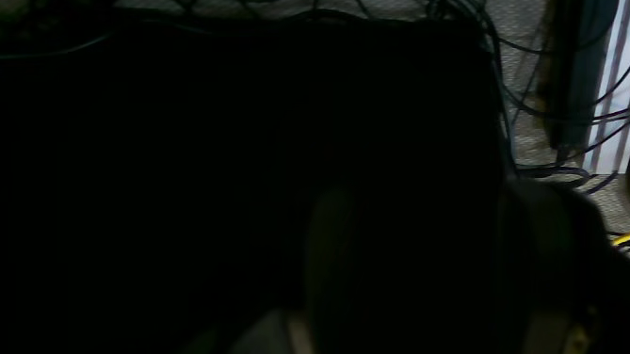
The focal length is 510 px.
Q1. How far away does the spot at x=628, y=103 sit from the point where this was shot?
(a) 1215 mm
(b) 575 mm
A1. b

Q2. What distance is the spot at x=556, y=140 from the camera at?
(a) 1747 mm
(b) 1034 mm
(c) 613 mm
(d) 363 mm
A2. c

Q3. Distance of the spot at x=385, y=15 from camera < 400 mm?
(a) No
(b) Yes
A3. a

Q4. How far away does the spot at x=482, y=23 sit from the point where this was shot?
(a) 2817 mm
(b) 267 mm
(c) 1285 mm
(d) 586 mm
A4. d

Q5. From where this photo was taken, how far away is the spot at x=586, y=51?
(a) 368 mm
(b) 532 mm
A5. b

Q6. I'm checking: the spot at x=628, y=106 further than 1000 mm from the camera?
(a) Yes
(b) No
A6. b

